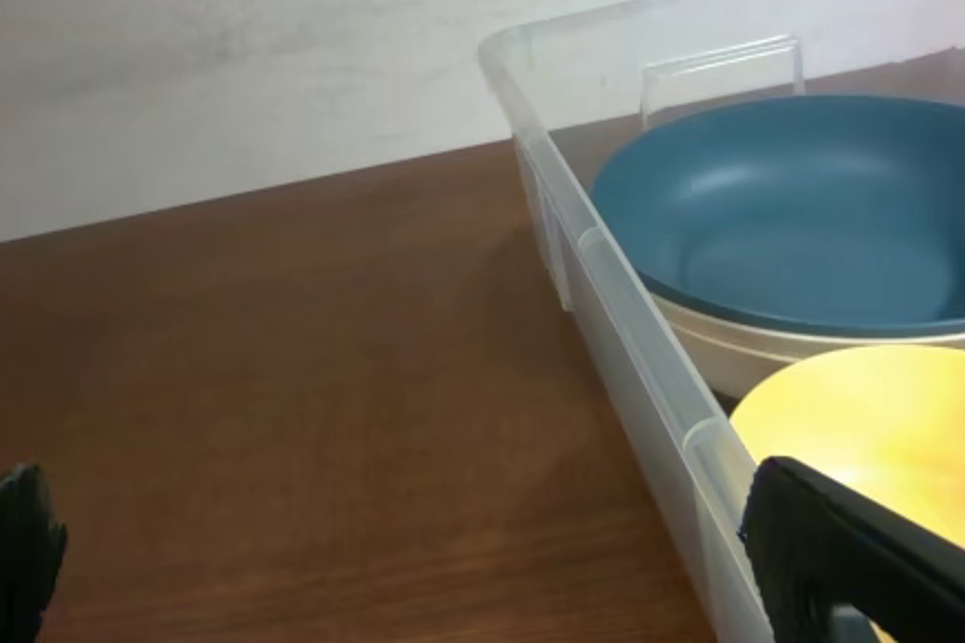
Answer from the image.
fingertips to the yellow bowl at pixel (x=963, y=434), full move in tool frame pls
Right 178 mm; down 83 mm; forward 108 mm.
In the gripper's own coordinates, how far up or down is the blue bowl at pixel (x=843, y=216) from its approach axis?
Down 78 mm.
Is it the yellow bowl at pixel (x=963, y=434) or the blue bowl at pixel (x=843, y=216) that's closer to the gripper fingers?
The yellow bowl.
